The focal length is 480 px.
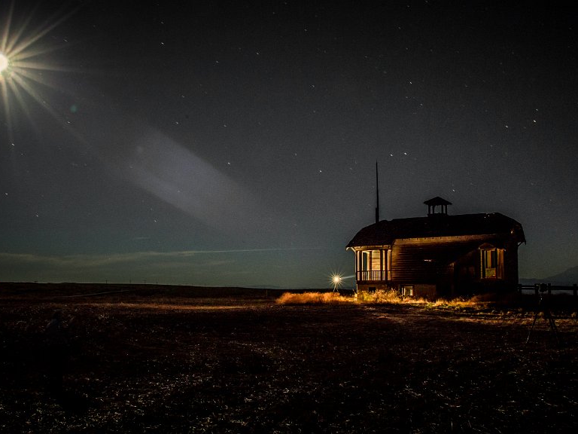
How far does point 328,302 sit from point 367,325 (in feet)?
40.1

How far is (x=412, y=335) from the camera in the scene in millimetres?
13560

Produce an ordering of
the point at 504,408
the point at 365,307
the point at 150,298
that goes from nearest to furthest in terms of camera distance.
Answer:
the point at 504,408
the point at 365,307
the point at 150,298

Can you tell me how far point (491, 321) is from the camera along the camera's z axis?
16.8 metres

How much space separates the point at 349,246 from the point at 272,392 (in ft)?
101

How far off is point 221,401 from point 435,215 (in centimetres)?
3184

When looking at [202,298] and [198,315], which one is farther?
[202,298]

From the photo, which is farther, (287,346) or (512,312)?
(512,312)

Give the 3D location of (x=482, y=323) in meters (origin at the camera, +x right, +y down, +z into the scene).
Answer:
(6.64, 3.67, 16.16)

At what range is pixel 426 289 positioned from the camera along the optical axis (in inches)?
1327

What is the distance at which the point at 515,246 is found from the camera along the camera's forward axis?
113 feet

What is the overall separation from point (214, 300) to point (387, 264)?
14.1 meters

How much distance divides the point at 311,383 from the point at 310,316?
11.2m

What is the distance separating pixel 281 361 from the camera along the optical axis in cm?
1030

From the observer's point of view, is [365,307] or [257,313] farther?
[365,307]

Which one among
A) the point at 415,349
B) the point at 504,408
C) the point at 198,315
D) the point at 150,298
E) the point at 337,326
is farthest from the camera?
the point at 150,298

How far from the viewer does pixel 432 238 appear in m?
34.4

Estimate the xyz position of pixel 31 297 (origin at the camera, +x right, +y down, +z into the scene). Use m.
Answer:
(-19.93, 6.22, 37.43)

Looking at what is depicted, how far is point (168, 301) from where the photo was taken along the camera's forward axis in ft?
109

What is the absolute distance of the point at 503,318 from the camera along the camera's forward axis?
17944 mm

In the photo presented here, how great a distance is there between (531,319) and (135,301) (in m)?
25.0

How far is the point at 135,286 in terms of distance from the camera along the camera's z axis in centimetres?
6105

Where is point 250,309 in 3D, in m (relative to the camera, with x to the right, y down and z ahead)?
(-1.93, 4.63, 23.90)
